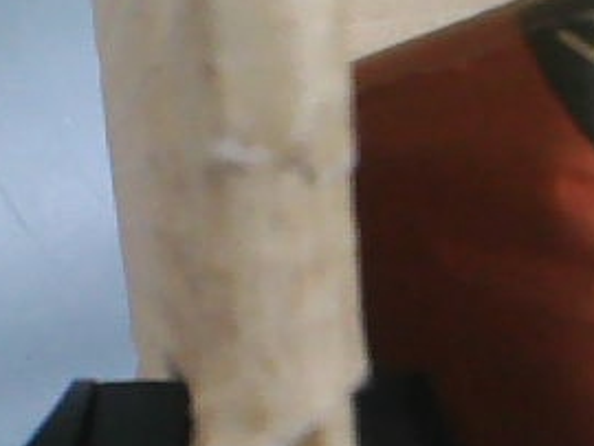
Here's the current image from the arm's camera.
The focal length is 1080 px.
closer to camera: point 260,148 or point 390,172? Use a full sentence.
Of point 390,172 and point 260,148, the one nearer the lens is point 260,148.
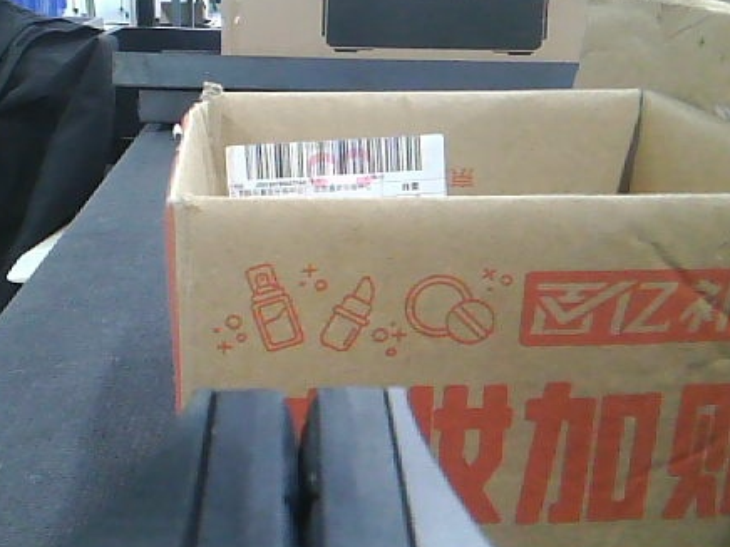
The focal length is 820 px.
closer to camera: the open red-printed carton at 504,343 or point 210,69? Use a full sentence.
Of point 210,69 and the open red-printed carton at 504,343, the one nearer the lens is the open red-printed carton at 504,343.
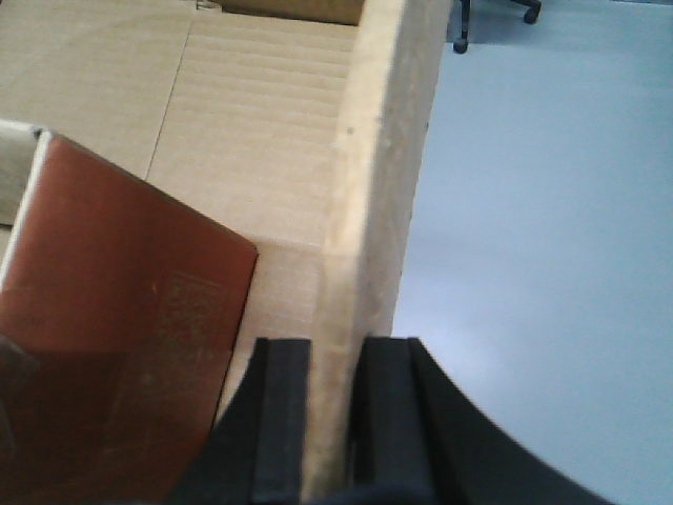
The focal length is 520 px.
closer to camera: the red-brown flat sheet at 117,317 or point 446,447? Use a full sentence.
Of point 446,447 and the red-brown flat sheet at 117,317, the one nearer the lens is point 446,447.
